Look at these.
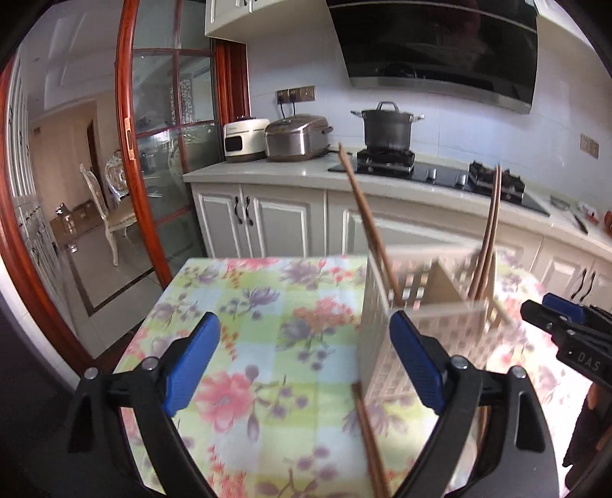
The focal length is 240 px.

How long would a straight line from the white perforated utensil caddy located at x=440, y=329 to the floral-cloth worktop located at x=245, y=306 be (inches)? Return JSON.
{"answer_in": 11.6}

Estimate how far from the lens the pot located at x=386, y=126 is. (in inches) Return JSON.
{"answer_in": 29.1}

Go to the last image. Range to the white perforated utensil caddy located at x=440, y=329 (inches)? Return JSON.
{"answer_in": 5.8}

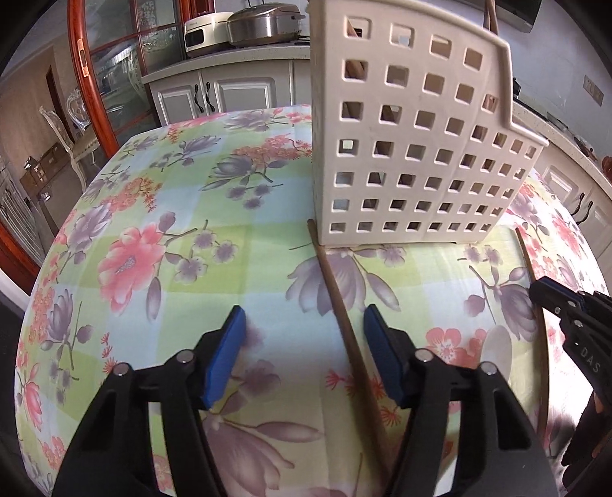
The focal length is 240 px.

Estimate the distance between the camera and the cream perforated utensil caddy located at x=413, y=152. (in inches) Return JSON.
{"answer_in": 3.9}

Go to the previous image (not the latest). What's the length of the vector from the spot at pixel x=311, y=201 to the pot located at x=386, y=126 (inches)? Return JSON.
{"answer_in": 15.7}

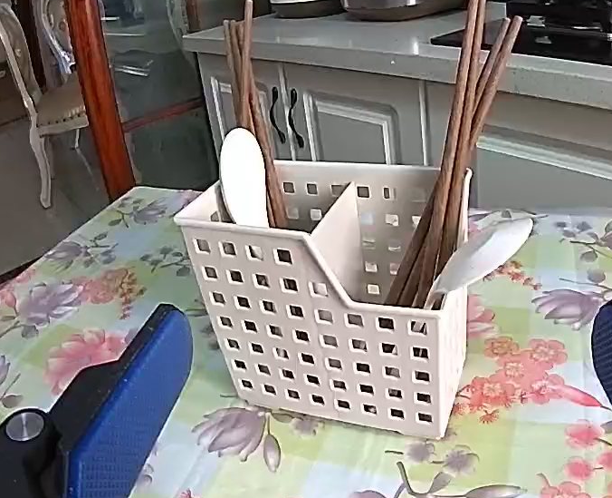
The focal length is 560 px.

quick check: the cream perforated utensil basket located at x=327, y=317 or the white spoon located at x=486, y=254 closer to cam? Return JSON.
{"answer": "white spoon"}

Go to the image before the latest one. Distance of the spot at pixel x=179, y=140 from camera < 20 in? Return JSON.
{"answer": true}

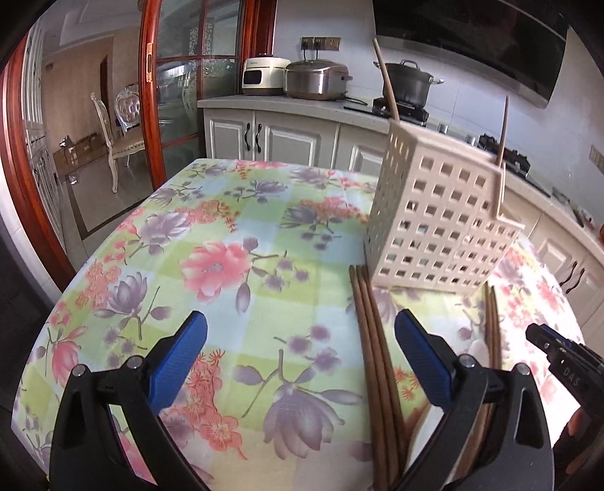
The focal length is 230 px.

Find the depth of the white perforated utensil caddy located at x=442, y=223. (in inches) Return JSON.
{"answer_in": 6.5}

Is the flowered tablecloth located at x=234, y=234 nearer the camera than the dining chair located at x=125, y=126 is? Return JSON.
{"answer": true}

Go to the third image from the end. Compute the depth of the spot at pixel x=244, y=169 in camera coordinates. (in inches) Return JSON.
{"answer_in": 8.8}

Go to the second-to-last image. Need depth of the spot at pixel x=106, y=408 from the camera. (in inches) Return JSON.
{"answer_in": 3.7}

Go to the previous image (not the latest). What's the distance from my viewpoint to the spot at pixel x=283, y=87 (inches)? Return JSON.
{"answer_in": 45.7}

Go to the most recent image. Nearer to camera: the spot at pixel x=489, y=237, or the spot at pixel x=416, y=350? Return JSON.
{"answer": "spot at pixel x=416, y=350"}

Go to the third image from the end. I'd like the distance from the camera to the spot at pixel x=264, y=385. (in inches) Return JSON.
{"answer_in": 4.3}

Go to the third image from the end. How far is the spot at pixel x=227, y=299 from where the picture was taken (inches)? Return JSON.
{"answer_in": 5.5}

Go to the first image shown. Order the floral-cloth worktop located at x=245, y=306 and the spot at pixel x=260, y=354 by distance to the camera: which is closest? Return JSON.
{"answer": "spot at pixel x=260, y=354"}

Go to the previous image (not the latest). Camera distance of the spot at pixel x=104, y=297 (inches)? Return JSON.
{"answer_in": 20.6}

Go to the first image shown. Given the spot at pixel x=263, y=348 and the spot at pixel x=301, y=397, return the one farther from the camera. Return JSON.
{"answer": "spot at pixel x=263, y=348"}

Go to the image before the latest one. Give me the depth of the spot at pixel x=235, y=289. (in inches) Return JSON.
{"answer_in": 12.4}

